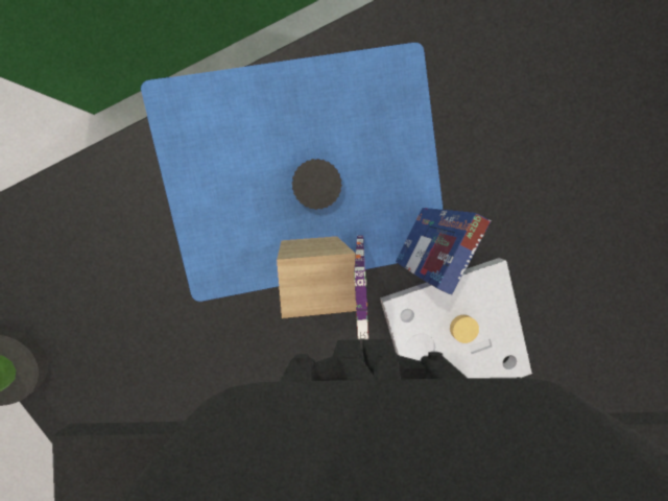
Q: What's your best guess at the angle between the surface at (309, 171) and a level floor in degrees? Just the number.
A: 0
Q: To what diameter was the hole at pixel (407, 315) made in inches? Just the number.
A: 0.8
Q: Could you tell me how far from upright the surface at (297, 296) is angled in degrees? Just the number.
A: 90
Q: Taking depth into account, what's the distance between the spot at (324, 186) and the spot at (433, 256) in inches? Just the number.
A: 6.0
